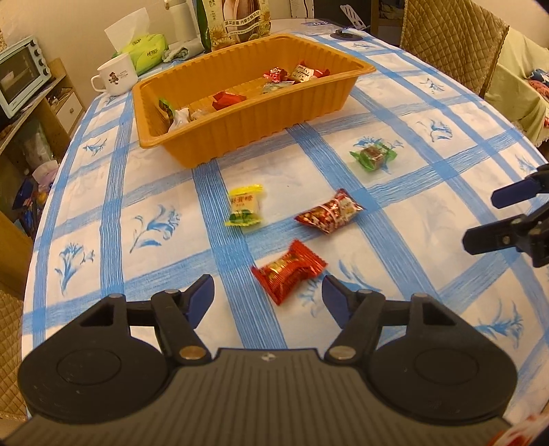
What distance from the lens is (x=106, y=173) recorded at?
0.295 meters

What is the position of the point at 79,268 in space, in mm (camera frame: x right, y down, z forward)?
(-196, 54, 210)

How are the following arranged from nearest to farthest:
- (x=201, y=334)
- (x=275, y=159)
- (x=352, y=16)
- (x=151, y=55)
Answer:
1. (x=201, y=334)
2. (x=275, y=159)
3. (x=352, y=16)
4. (x=151, y=55)

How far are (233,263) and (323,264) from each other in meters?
0.070

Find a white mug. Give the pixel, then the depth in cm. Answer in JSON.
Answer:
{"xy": [114, 77], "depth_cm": 43.0}

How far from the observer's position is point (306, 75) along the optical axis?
1.029ft

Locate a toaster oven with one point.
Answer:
(20, 75)

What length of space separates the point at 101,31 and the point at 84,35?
93 mm

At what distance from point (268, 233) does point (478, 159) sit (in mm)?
278

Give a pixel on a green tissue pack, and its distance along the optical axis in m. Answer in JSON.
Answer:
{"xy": [144, 53], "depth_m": 0.509}

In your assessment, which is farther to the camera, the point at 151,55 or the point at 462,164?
the point at 151,55

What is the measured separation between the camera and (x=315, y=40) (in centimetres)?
52.1

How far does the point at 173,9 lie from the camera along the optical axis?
53.5 cm

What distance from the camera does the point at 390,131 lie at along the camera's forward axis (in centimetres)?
27.2

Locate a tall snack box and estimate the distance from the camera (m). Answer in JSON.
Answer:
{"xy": [245, 20], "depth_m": 0.491}

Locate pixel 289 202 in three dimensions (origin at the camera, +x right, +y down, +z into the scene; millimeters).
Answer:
(19, -13, 226)

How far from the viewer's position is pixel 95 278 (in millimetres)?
202

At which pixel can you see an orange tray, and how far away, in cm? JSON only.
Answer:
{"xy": [260, 116], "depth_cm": 24.9}

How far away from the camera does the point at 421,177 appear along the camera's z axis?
8.93 inches

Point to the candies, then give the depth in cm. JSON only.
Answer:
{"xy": [374, 156], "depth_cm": 23.0}

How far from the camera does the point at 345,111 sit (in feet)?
0.996

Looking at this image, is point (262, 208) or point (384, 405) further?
point (262, 208)

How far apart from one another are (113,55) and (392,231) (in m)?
0.757
